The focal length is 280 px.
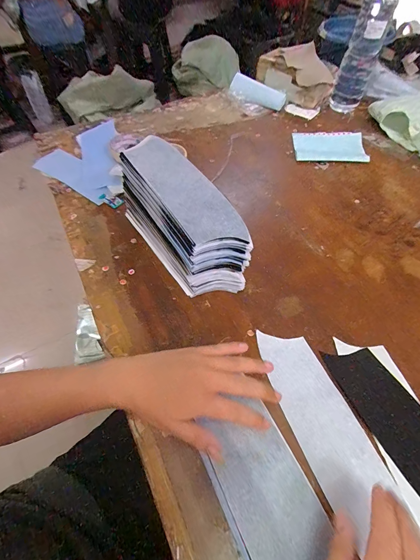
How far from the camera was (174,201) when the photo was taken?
15.43 inches

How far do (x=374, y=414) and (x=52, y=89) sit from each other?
2.387 metres

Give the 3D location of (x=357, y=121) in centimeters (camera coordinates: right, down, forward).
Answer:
(37.9, -40.8, 72.5)

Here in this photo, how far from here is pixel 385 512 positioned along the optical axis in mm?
223

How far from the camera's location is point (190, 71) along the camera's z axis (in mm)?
1964

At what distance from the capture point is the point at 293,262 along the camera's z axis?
0.482 metres

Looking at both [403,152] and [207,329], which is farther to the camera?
[403,152]

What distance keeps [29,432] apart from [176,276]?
0.899ft

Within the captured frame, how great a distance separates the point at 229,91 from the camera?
793mm

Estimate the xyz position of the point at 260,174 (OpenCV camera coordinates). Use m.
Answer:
(0.113, -0.236, 0.628)

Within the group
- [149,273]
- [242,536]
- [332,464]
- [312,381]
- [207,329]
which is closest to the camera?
[242,536]

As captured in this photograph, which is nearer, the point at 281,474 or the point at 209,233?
the point at 281,474

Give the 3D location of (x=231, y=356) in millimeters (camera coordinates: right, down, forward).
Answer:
(24, 86, 314)

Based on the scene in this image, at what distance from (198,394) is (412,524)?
0.651 ft

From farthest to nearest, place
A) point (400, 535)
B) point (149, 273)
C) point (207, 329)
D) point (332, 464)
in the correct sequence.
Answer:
point (149, 273), point (207, 329), point (332, 464), point (400, 535)

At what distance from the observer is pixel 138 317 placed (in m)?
0.432

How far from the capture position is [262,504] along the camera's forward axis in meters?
0.271

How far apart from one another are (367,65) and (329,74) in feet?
0.280

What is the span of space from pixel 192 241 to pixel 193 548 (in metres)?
0.329

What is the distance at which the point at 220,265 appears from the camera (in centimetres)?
39.5

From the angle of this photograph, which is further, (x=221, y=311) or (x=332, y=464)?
(x=221, y=311)

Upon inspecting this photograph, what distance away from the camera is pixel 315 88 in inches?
29.09

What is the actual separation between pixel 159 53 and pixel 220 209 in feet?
7.301
